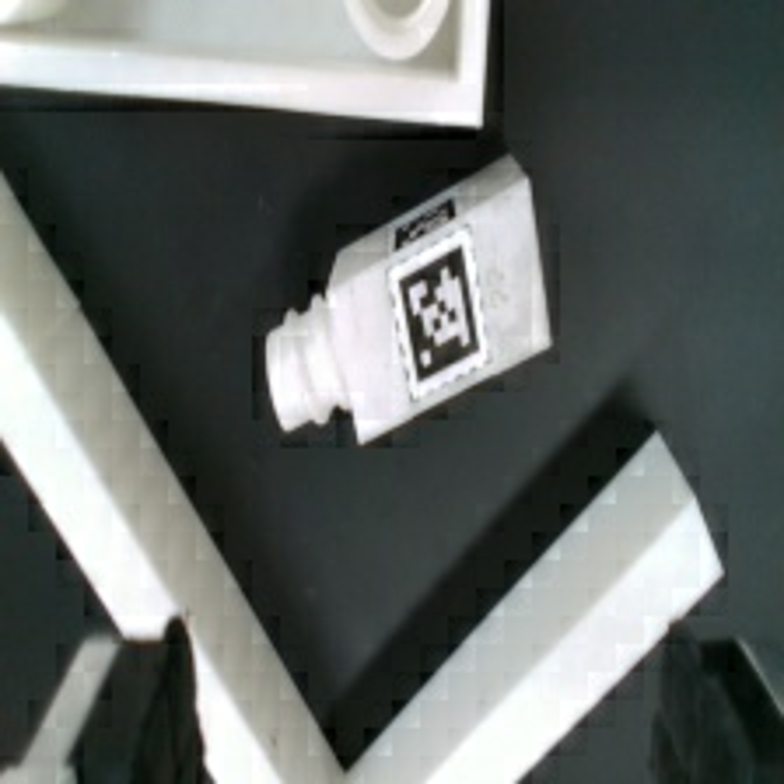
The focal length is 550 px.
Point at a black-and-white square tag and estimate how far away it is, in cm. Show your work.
Position in the image: (435, 299)
Edge pixels: (396, 322), (482, 307)
Size in the image = sqrt((482 - 396)**2 + (322 - 307)**2) = 87 px
True size ~ 2.6 cm
Depth = focal length * true size / size in the image = 550 * 2.6 / 87 = 16.4 cm
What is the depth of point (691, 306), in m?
0.196
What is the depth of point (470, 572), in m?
0.218
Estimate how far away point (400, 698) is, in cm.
23.1
